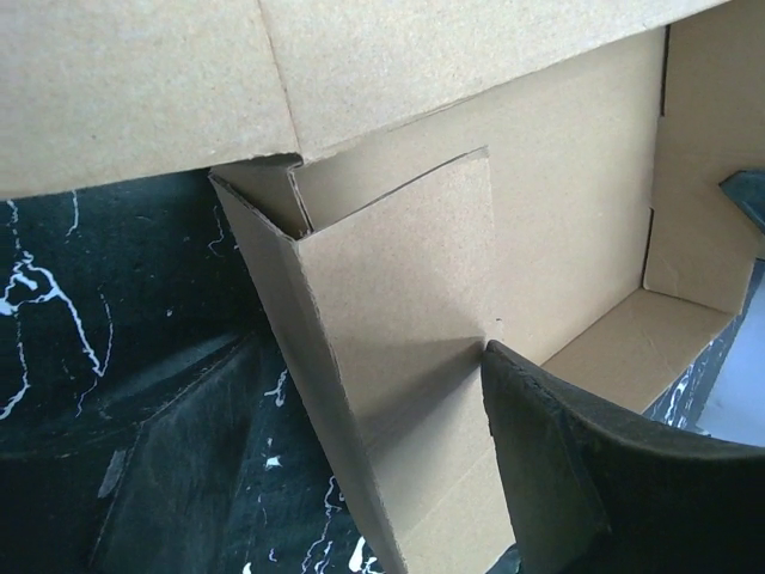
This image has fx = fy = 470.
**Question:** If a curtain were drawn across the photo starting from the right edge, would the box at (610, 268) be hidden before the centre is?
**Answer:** Yes.

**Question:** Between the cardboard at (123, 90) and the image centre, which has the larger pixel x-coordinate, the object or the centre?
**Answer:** The centre.

